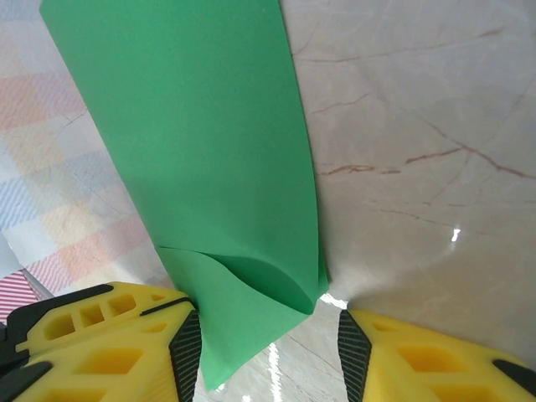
The off-center distance of the paper at <187, 83> from the gripper centerline is 2.3 centimetres to the left.
Along where the gripper points, the separation between its tips and the paper at <187, 83> is 2.8 centimetres.
In the gripper frame, the vertical correction needed to align with the paper at <187, 83> is 6.2 centimetres up.
